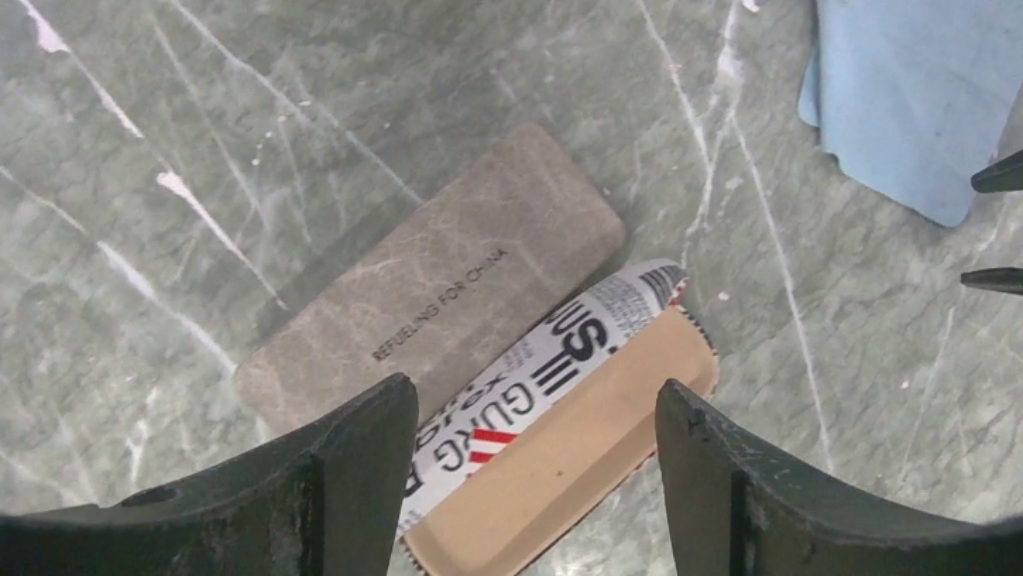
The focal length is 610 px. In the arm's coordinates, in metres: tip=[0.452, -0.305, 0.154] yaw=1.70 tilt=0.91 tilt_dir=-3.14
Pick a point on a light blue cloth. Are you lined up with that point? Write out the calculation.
Light blue cloth: at (927, 34)
Where the gripper would land if it went straight down: (511, 367)
Gap right in the image ≈ 0.212 m
Gap up in the image ≈ 0.163 m
Image right, in the arm's axes = (cos(yaw), sin(yaw)) = (cos(1.70), sin(1.70)) = (-0.129, 0.992)
Image up, in the arm's axes = (-sin(yaw), cos(yaw)) = (-0.992, -0.129)
Move = gap right * image right + gap up * image up = 0.212 * (-0.129, 0.992) + 0.163 * (-0.992, -0.129) = (-0.189, 0.189) m
Target = tip + move = (0.452, -0.305) + (-0.189, 0.189) = (0.263, -0.116) m
Distance to move = sqrt((-0.189)^2 + 0.189^2) = 0.267 m
Lined up (within 0.02 m)? 0.267 >= 0.02, so no
